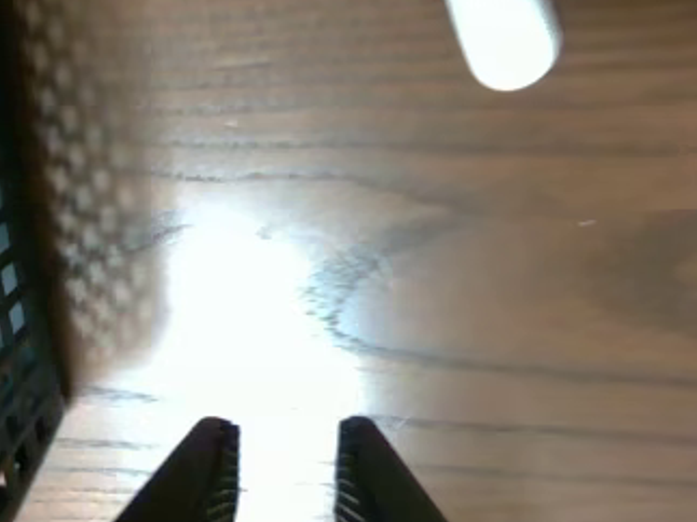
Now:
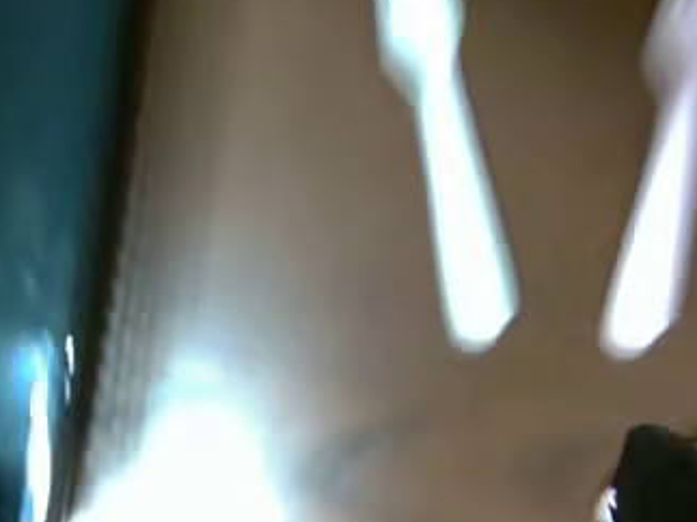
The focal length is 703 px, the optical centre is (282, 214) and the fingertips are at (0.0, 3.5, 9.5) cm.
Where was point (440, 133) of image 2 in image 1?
out of view
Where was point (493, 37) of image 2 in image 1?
out of view
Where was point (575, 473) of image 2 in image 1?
[690, 251]
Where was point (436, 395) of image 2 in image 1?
[477, 175]
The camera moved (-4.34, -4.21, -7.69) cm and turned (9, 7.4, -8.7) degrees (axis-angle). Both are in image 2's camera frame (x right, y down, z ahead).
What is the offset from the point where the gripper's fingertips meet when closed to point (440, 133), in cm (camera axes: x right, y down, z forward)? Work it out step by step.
Same point in image 1: out of view, so can't triangulate
Estimated depth: about 26.9 cm
Right of the camera = (x - centre x) * depth / focal length = (440 - 282) * 26.9 / 703 = 6.0 cm
Down from the camera = (y - centre y) * depth / focal length = (133 - 214) * 26.9 / 703 = -3.1 cm
From the fingertips = (right, down, depth) - fingertips = (6.0, -3.1, 26.9) - (0.0, 3.5, 9.5) = (6.0, -6.6, 17.4) cm
Between the fingers? no
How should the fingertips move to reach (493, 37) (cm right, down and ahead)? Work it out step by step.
Same point in image 1: out of view, so can't triangulate
Estimated depth: about 26.4 cm
Right of the camera = (x - centre x) * depth / focal length = (493 - 282) * 26.4 / 703 = 7.9 cm
Down from the camera = (y - centre y) * depth / focal length = (37 - 214) * 26.4 / 703 = -6.6 cm
From the fingertips = (right, down, depth) - fingertips = (7.9, -6.6, 26.4) - (0.0, 3.5, 9.5) = (7.9, -10.1, 16.9) cm
Between the fingers? no
